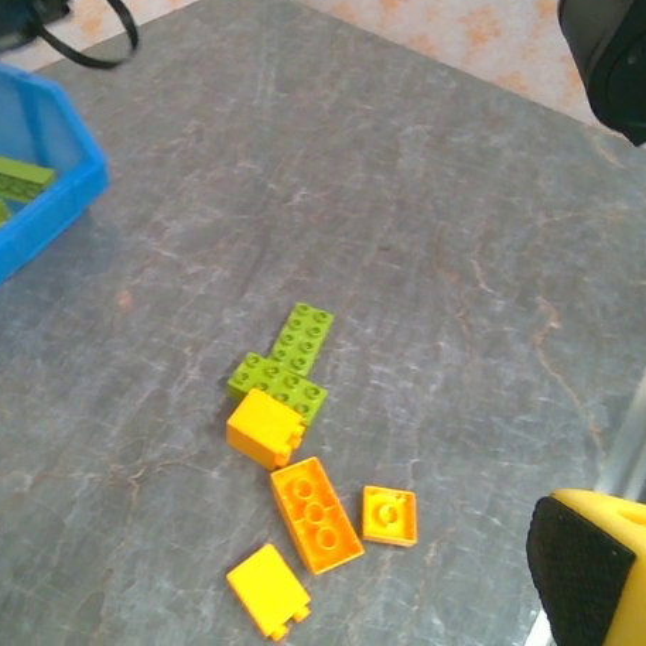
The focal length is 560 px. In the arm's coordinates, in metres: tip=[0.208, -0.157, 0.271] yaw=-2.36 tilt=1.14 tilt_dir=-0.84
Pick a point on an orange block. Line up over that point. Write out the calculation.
Orange block: at (265, 427)
Spot straight below the gripper: below the image
Offset right in the image ~ 0.022 m
Offset up in the image ~ 0.136 m
Image right, in the arm's axes = (cos(yaw), sin(yaw)) = (cos(-2.36), sin(-2.36)) = (-0.710, -0.704)
Image up, in the arm's axes = (-sin(yaw), cos(yaw)) = (0.704, -0.710)
Move = offset right * image right + offset up * image up = 0.022 * (-0.710, -0.704) + 0.136 * (0.704, -0.710) = (0.080, -0.112) m
Goal = tip + move = (0.208, -0.157) + (0.080, -0.112) = (0.288, -0.269) m
Distance to move = sqrt(0.080**2 + (-0.112)**2) = 0.138 m
Lined up before the move (within 0.02 m)? 0.138 >= 0.02, so no
